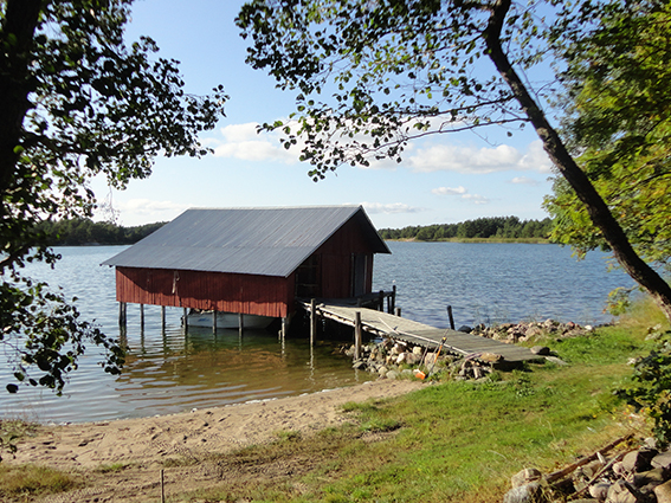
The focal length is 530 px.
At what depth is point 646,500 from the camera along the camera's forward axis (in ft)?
15.6

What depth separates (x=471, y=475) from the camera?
22.1ft

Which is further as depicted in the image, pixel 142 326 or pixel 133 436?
pixel 142 326

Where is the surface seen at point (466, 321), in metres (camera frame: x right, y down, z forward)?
(7.37, 3.94, 30.32)

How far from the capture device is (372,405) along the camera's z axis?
12397mm

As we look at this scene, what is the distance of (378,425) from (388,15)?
762 cm

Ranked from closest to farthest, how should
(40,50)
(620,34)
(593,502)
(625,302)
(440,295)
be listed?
(40,50), (593,502), (620,34), (625,302), (440,295)

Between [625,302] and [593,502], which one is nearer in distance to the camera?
[593,502]

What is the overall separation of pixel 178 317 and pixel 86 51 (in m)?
31.0

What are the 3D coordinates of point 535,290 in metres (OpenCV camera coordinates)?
(16.69, 3.27, 45.41)

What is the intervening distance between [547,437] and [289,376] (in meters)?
11.4

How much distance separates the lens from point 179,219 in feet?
103

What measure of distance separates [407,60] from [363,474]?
5637mm

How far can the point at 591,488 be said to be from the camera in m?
5.15

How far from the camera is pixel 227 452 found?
954cm

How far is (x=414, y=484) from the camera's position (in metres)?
6.88

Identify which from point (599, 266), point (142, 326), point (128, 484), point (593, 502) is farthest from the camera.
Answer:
point (599, 266)

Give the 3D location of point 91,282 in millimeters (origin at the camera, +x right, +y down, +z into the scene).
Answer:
(-25459, 3213, 53671)

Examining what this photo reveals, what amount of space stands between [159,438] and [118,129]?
7984 millimetres

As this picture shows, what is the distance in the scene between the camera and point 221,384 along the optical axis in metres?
17.4

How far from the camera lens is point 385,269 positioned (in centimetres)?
6916

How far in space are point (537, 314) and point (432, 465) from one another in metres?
27.3

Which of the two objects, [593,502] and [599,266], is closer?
[593,502]
